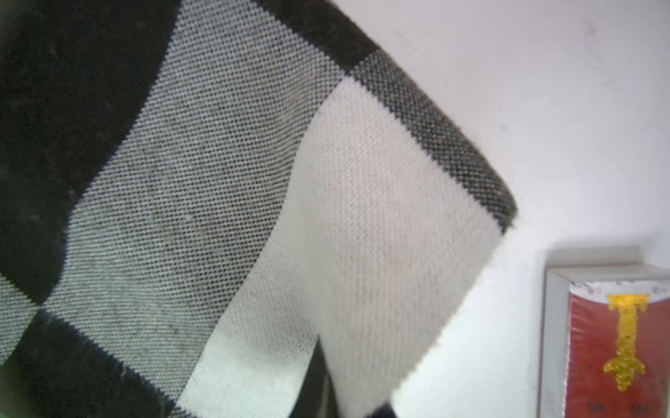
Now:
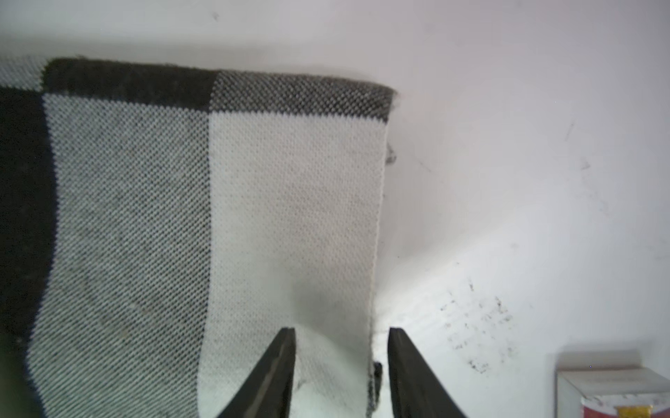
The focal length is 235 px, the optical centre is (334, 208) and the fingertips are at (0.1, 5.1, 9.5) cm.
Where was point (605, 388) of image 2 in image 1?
[597, 276]
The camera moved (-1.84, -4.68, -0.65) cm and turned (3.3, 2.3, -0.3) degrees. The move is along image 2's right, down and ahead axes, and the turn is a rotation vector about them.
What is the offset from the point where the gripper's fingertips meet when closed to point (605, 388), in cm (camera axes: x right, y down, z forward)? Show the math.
In image 1: (597, 276)
Lens distortion: small
With the camera's turn undone = (597, 276) rotated by (-3.3, -2.3, 0.3) degrees = (581, 289)
Parallax in y = 289 − 388 = -99 px
Pixels from centre = 289 − 208 = 81 px
Depth = (focal length × move down − pixels from centre × move ahead) / parallax = (235 × (-4.68) − 81 × (-0.65)) / (-99) = (-1099.8 − (-52.65)) / (-99) = -1047.15 / (-99) = 10.6 cm
Right of the camera ≈ 12.2 cm
Down from the camera ≈ 7.6 cm
From the fingertips = (right, down, depth) − fingertips = (12.2, 7.6, 10.6) − (0.1, 5.1, 9.5) = (12.1, 2.5, 1.1) cm
Between the fingers? no
